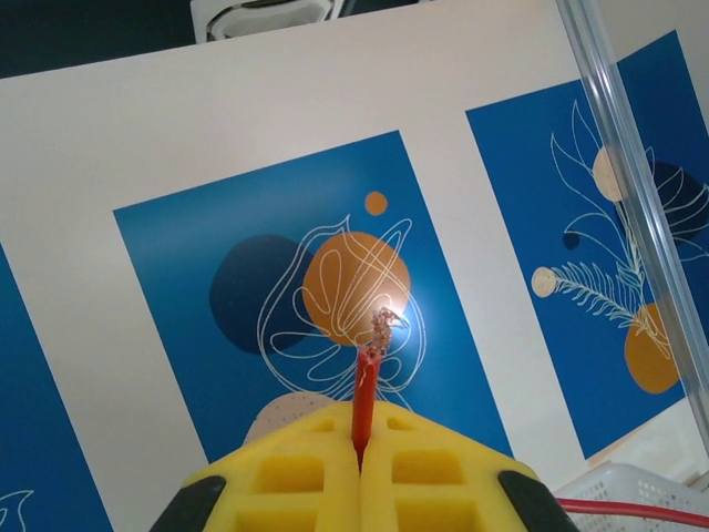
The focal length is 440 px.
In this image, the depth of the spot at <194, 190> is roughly 57.4 cm.
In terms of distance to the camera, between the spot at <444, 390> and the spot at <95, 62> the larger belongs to the spot at <444, 390>.
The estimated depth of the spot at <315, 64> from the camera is 63.4 cm.
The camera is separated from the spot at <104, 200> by 54.1 cm.
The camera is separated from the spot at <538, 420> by 70.4 cm.
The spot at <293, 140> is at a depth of 61.7 cm.
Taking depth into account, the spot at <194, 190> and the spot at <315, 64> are 25.5 cm apart.
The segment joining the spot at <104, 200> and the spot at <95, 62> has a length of 17.9 cm.
